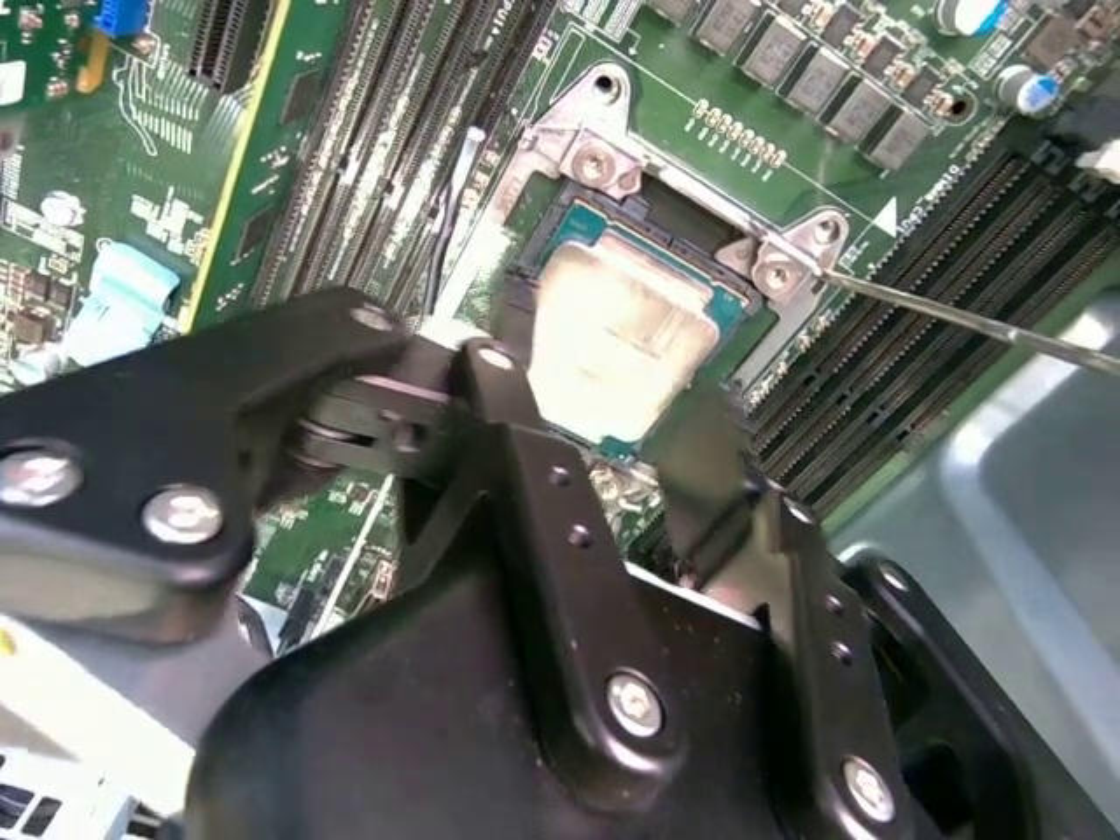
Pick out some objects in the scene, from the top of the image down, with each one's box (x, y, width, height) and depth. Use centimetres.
1. green motherboard: [0, 0, 1120, 626], 13.8 cm
2. black expansion slot: [187, 0, 84, 93], 12.5 cm
3. black expansion slot: [254, 2, 152, 302], 13.0 cm
4. cylindrical capacitor: [996, 65, 64, 52], 12.5 cm
5. thin metal rod: [424, 126, 62, 189], 14.2 cm
6. black expansion slot: [751, 131, 369, 383], 14.6 cm
7. cylindrical capacitor: [40, 191, 44, 37], 15.4 cm
8. thin metal rod: [816, 270, 304, 106], 9.7 cm
9. cylindrical capacitor: [9, 343, 56, 44], 17.1 cm

